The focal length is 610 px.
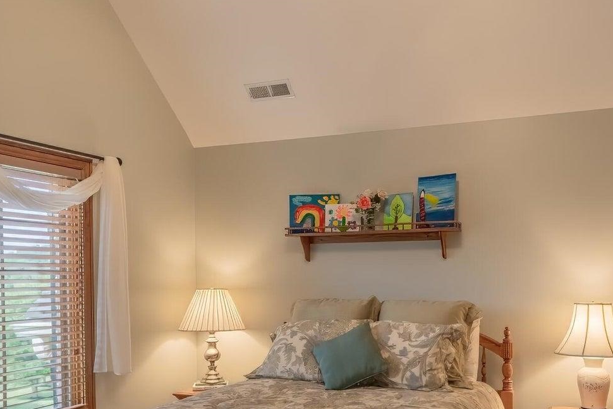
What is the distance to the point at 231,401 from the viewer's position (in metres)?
2.82

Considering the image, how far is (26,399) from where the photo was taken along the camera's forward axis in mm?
3352

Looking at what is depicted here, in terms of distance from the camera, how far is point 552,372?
352 centimetres

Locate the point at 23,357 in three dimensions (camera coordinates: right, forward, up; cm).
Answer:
(-153, 336, -86)

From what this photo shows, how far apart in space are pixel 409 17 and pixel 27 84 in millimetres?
2094

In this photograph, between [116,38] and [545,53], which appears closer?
[545,53]

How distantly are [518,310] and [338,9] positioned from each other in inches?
82.0

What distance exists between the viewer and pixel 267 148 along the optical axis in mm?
4563

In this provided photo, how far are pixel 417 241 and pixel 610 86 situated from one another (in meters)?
1.46

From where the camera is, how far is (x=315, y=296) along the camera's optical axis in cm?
425

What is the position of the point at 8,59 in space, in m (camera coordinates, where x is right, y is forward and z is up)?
(-1.49, 3.38, 0.70)

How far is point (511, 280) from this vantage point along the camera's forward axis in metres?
3.68

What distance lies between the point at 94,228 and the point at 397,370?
2.04 metres

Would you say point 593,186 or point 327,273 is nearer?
point 593,186

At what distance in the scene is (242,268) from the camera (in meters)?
4.54

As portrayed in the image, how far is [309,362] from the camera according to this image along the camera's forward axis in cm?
339

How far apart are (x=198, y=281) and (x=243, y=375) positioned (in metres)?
0.81

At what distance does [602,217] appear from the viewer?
3.49 metres

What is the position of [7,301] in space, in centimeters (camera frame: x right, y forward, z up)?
(-157, 334, -54)

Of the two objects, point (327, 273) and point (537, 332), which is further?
point (327, 273)

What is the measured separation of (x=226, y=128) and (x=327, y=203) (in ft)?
3.17
